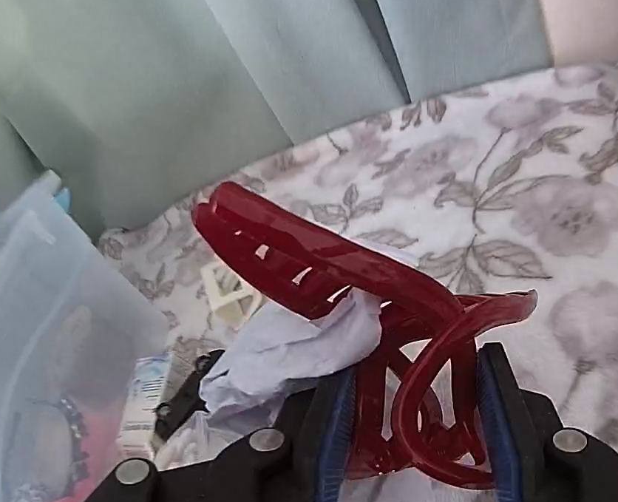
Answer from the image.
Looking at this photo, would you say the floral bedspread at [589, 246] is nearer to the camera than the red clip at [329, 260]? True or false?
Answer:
false
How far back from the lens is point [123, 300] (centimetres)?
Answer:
33.7 centimetres
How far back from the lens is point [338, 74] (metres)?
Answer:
0.347 metres
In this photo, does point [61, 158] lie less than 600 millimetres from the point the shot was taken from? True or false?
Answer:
true
